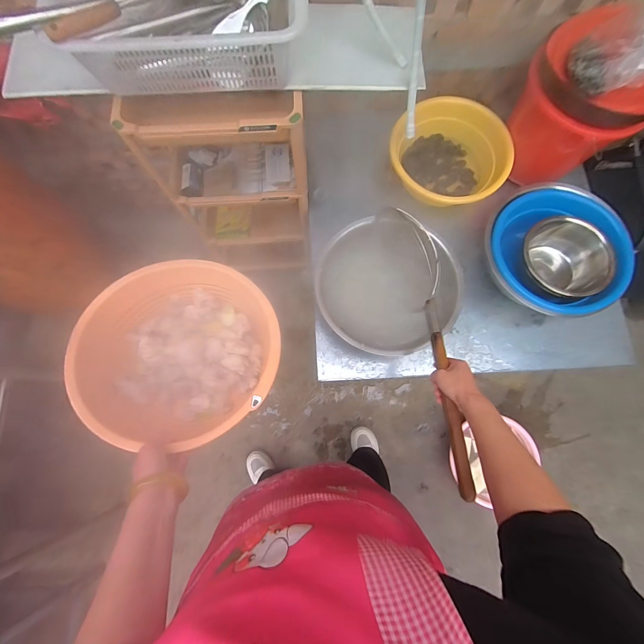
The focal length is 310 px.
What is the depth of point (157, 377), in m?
0.509
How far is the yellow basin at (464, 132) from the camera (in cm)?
92.9
